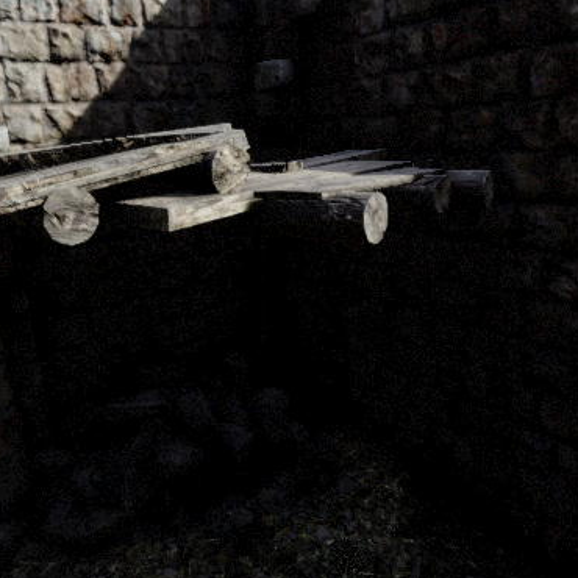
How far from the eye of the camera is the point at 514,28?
4.93m

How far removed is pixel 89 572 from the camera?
557 cm

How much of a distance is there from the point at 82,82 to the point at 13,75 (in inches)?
33.2

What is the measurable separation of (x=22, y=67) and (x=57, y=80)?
419 mm

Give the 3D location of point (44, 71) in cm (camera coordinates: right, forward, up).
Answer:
(-310, 593, 276)

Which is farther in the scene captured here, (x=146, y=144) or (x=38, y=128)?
(x=38, y=128)

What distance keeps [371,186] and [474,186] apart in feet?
4.25

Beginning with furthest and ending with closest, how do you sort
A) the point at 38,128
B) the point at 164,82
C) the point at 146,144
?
the point at 164,82 > the point at 38,128 > the point at 146,144

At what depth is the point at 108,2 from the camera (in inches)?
246

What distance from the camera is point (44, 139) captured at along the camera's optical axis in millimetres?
6081

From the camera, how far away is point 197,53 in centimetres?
719

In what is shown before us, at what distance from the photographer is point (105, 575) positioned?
5.56 m

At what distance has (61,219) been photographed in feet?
7.97

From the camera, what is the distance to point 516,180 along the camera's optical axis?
5.19 m

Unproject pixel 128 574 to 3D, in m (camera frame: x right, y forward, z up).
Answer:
(-1.84, 5.58, -3.21)

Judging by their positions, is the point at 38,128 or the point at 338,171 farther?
the point at 38,128

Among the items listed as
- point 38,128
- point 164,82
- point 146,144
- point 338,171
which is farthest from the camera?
point 164,82

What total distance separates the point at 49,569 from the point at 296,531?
2910 millimetres

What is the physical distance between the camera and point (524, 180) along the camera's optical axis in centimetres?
513

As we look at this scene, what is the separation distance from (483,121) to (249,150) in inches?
150

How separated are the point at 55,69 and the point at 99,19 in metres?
0.91

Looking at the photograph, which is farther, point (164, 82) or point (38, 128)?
point (164, 82)

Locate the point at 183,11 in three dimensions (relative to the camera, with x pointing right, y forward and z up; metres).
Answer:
(-1.54, 6.93, 3.99)
